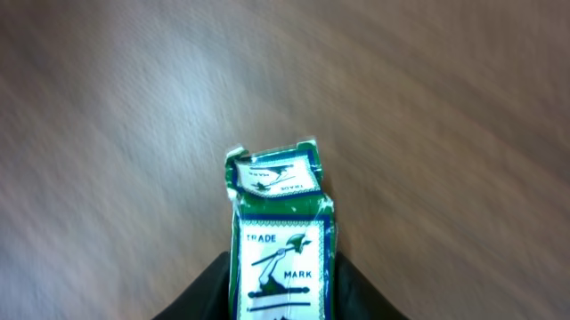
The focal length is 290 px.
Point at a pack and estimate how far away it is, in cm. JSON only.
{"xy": [283, 229], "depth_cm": 7.8}
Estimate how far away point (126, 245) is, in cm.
10.4
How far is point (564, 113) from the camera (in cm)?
11.7
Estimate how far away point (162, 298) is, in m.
0.099
